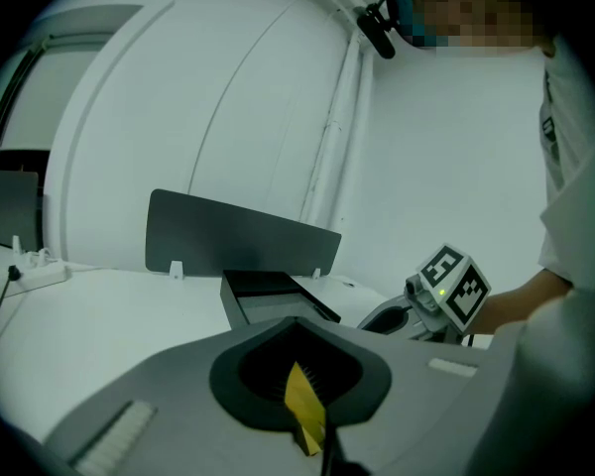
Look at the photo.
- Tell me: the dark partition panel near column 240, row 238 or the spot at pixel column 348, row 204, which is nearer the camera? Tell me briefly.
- The dark partition panel near column 240, row 238 is closest.
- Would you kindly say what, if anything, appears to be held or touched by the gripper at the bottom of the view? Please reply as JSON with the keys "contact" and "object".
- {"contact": true, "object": "yellow pointed item"}
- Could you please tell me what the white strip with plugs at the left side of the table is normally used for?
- Supplying power to devices
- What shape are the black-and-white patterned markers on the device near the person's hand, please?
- Square
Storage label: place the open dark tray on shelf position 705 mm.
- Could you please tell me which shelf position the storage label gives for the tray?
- The label gives the shelf position as 705 mm.
